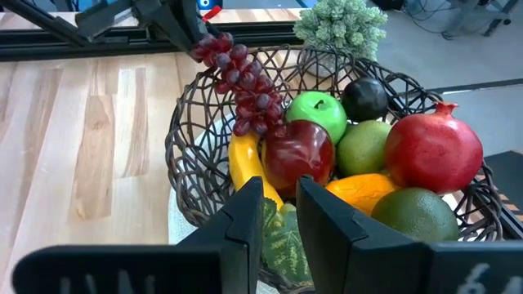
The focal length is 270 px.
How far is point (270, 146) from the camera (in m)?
0.27
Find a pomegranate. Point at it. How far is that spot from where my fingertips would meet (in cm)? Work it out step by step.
Where the fingertips would meet: at (285, 190), depth ≈ 10.9 cm
Pomegranate: at (433, 145), depth ≈ 23.6 cm
Ahead = object depth - fingertip depth = 23.6 - 10.9 = 12.7 cm
Right of the fingertips ≈ 14.5 cm
Down from the fingertips ≈ -1.8 cm
Total distance = sqrt(ahead^2 + right^2 + down^2) = sqrt(12.7^2 + 14.5^2 + (-1.8)^2) = 19.4 cm
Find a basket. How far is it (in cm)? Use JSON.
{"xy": [211, 133], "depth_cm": 32.0}
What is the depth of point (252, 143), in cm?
29.9
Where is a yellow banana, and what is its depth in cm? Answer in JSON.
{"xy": [246, 167], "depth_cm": 28.6}
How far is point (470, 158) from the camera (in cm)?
23.3
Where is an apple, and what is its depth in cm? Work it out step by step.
Pixel: (315, 106)
Edges: (293, 100), (345, 126)
Size in pixels = sqrt((345 - 293)^2 + (126 - 100)^2) = 58 px
Real size ≈ 7.0 cm
Distance from the camera = focal length * real size / size in pixels = 270 * 7.0 / 58 = 32.6 cm
